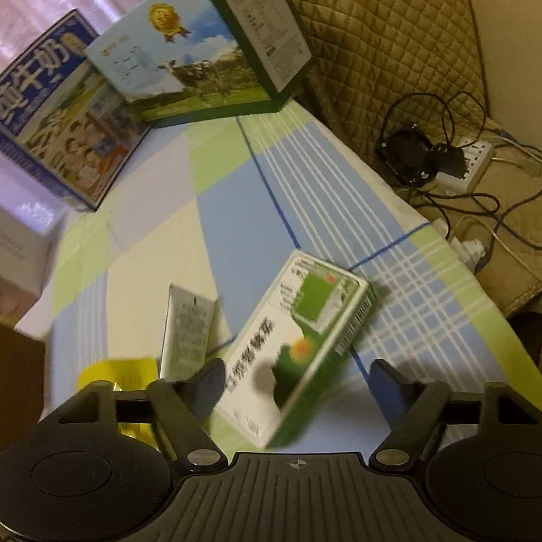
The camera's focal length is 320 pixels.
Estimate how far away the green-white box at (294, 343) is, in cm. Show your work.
True size ≈ 11.4 cm
Endpoints: (238, 430), (342, 269)
Apparent size = √((342 − 238)² + (430 − 269)²) = 192 px
Distance from the camera = focal length × true size / apparent size = 320 × 11.4 / 192 = 19.0 cm
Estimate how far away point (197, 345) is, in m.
0.226
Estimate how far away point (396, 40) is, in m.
0.431
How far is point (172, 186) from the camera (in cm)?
35.2
